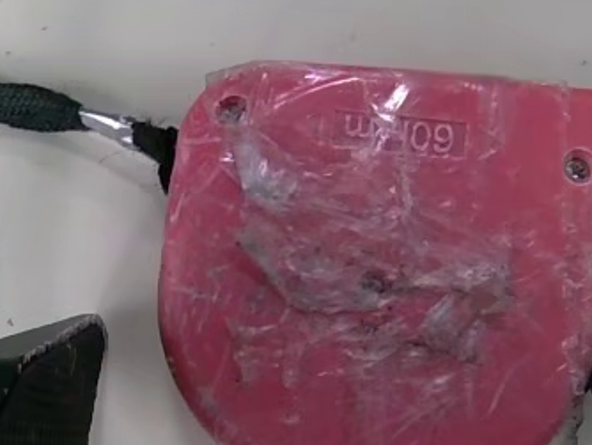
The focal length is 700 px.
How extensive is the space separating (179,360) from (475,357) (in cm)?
3.6

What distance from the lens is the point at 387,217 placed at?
0.083 m

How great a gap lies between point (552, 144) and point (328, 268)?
31 millimetres

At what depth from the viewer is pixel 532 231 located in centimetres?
8.3

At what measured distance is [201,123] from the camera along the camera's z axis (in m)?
0.091

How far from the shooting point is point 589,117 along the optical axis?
0.086m

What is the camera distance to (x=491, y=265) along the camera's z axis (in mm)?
82

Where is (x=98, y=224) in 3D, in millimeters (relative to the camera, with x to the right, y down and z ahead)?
(-30, 0, 103)

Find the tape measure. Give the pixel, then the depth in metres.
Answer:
(378, 279), 0.081 metres

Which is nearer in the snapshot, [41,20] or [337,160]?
[337,160]

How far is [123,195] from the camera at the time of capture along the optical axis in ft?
0.340

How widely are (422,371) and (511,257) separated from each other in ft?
0.056

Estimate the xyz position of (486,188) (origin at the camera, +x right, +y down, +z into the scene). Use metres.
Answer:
(0.023, -0.004, 0.084)

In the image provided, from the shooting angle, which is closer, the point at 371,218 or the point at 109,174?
the point at 371,218

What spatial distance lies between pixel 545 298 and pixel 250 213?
0.120ft

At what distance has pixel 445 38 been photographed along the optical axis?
109 millimetres

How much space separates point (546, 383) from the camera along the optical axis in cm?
8.2
